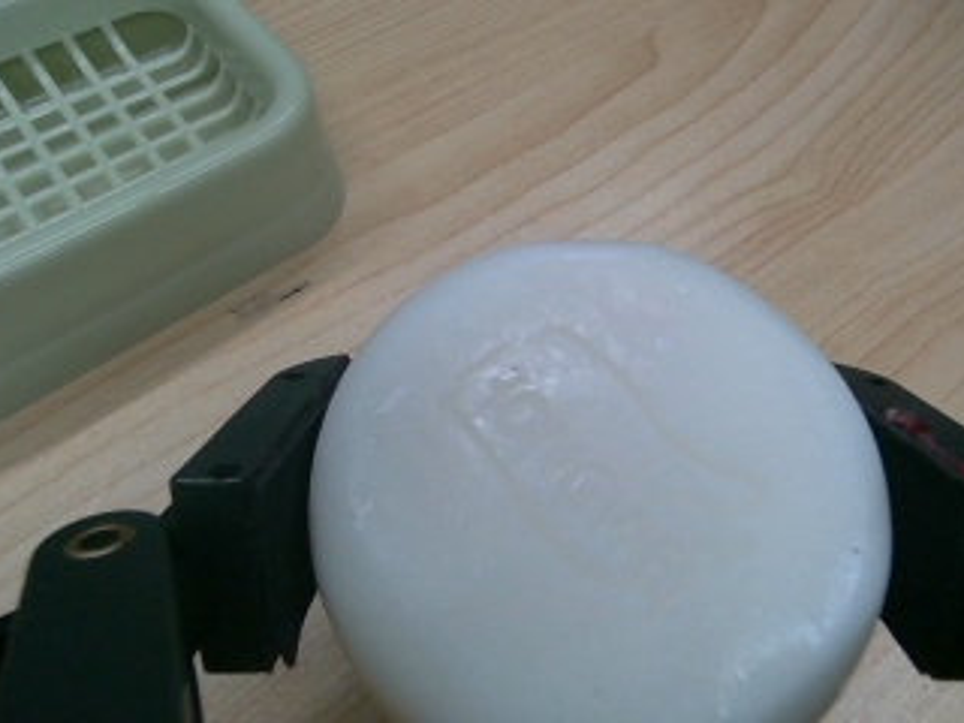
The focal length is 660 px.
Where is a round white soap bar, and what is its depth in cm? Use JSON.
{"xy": [600, 519], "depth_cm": 6.5}
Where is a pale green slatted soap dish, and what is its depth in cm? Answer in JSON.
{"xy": [103, 167], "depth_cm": 14.8}
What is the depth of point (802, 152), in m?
0.182
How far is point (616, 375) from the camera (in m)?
0.072
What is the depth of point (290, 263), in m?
0.158
